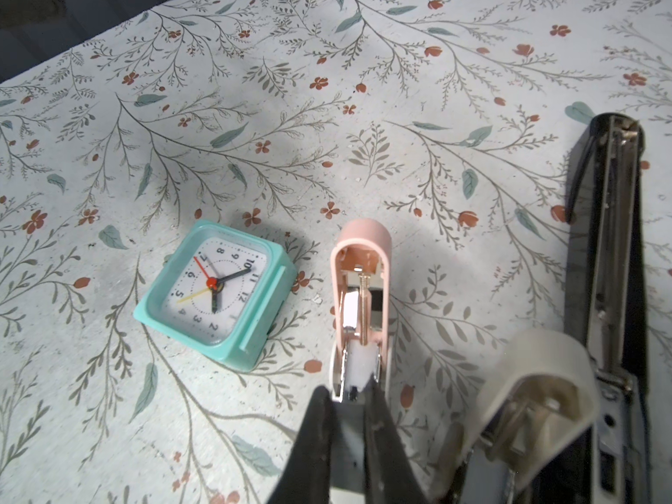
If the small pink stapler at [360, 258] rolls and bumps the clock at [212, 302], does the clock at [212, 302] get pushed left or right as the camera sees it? left
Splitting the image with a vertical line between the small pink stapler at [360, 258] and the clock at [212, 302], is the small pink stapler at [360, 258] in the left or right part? right
